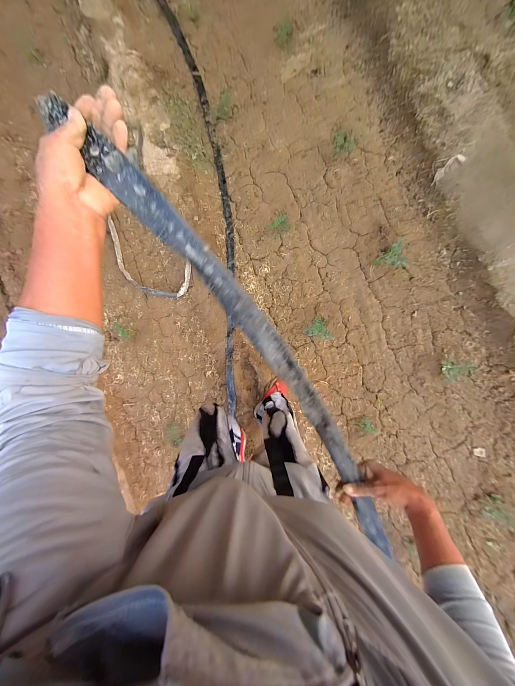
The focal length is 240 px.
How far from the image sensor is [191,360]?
1505 millimetres

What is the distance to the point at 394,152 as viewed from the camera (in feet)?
4.253

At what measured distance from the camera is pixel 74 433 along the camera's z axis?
0.240 meters

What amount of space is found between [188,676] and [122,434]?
5.721 feet

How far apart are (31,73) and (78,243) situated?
7.793 ft

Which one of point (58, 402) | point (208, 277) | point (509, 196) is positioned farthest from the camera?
point (509, 196)

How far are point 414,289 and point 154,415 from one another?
1.702 meters

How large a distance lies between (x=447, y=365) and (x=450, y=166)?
0.985 metres

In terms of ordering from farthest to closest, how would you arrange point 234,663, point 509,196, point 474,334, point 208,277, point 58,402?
point 474,334 > point 509,196 > point 208,277 > point 58,402 > point 234,663

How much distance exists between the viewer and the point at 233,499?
0.270m

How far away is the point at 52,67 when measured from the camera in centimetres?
150.2

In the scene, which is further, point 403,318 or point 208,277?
point 403,318

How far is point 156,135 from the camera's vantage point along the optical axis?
137.9 centimetres

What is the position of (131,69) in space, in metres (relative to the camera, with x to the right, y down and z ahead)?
(-0.708, -1.535, 1.361)

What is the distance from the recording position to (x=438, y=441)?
1351mm

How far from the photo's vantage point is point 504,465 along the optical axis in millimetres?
1308

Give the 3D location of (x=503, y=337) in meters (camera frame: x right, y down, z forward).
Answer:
(1.247, -0.029, 1.234)

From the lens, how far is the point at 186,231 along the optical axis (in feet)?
1.049

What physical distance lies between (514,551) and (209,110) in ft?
9.851

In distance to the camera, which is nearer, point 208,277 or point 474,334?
point 208,277

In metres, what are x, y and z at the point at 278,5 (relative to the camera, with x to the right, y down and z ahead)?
(0.112, -1.841, 1.325)

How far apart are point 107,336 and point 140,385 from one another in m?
0.380

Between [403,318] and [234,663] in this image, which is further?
[403,318]
